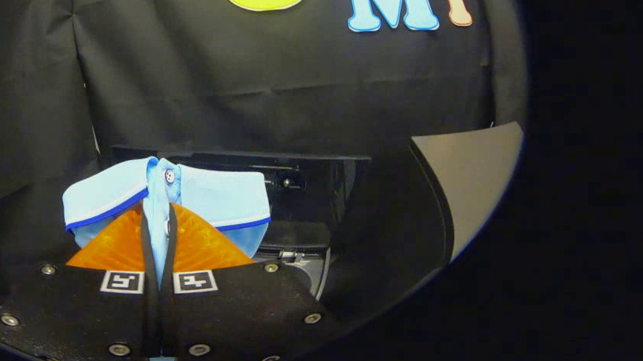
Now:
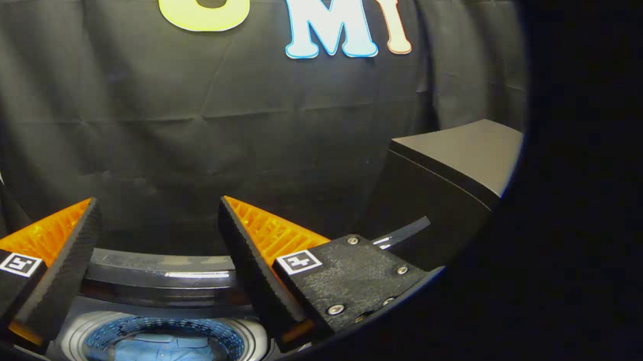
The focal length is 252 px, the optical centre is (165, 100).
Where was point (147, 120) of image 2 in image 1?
[224, 95]
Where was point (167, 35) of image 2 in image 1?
[233, 17]
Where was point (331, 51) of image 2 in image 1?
[393, 24]
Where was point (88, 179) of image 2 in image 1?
[174, 147]
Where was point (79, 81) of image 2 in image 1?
[162, 65]
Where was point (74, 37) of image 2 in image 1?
[151, 27]
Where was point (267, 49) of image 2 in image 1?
[330, 23]
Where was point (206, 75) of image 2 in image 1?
[274, 52]
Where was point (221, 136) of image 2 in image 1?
[291, 107]
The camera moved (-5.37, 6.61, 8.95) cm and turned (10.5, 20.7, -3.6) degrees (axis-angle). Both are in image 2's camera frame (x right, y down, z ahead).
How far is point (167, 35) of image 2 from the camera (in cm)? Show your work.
Match in image 1: (233, 17)
Lens distortion: too large to triangulate
Estimated depth ≈ 69.2 cm
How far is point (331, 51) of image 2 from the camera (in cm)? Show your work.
Match in image 1: (393, 24)
Lens distortion: too large to triangulate
Estimated depth ≈ 67.0 cm
